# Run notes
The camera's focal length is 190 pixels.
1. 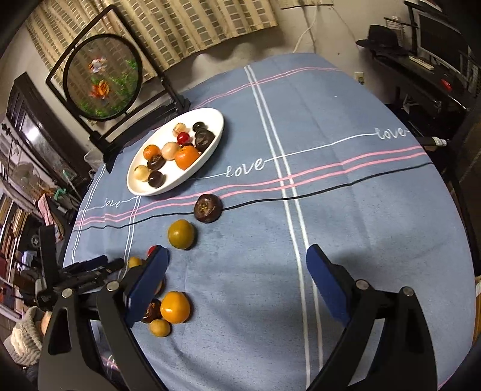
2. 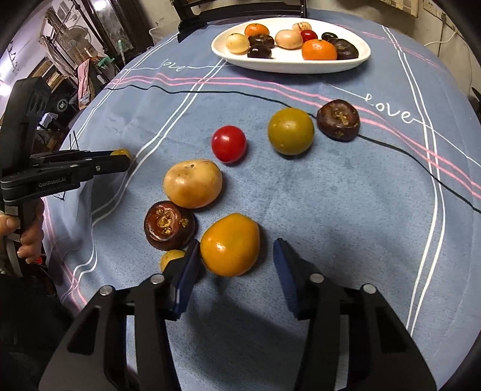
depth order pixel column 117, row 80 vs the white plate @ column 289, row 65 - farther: pixel column 117, row 80
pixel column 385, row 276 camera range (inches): 3.6
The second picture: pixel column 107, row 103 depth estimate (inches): 11.8
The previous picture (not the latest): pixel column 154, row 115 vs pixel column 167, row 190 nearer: pixel column 167, row 190
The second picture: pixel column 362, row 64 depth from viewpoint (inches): 6.9
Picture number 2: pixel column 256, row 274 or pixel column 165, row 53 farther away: pixel column 165, row 53
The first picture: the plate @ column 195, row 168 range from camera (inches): 11.9
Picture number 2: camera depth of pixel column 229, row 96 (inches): 7.9
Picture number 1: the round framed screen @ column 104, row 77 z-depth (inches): 13.7
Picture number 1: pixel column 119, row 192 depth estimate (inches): 16.8
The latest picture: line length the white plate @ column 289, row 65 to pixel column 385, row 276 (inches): 8.6
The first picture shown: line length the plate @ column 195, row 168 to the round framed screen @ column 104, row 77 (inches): 17.6
